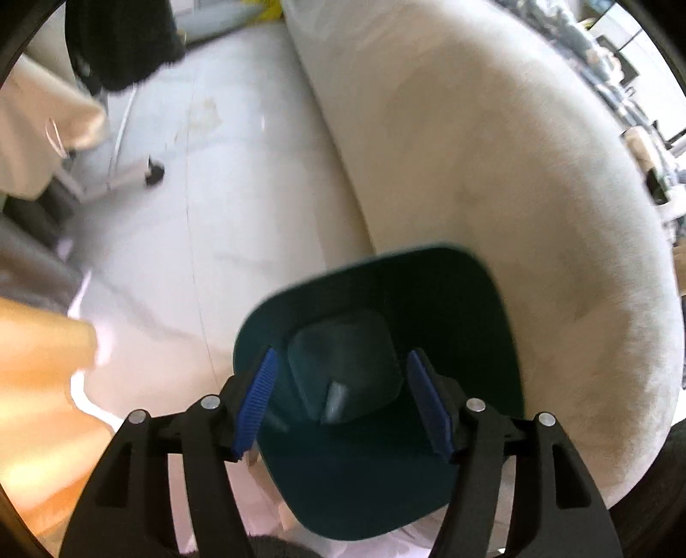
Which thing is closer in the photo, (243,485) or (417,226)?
(417,226)

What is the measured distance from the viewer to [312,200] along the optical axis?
51.1 cm

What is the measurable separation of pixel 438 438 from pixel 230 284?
0.442 metres

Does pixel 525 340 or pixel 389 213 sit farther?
pixel 389 213

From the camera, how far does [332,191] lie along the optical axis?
524 mm

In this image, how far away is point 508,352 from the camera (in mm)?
195

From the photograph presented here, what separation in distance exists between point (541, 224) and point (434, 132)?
14.0 cm

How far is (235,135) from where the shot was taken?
0.512 meters

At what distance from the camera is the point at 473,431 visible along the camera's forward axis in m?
0.062

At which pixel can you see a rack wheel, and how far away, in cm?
[154, 171], 41.6 cm

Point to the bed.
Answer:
[492,171]

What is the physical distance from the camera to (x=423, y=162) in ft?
0.814

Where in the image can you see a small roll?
(339, 403)

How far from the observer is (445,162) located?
221 millimetres

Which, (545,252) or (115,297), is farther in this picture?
(115,297)

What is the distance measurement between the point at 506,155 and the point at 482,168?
2.7cm

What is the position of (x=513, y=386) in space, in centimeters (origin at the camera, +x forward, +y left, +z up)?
(18.9, -15.7, -9.3)

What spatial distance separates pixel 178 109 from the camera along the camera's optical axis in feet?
1.646

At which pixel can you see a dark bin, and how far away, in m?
[385, 356], 0.423 m

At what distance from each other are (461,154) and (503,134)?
0.049 m

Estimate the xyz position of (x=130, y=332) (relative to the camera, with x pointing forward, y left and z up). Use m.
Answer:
(0.381, 0.403, -0.092)
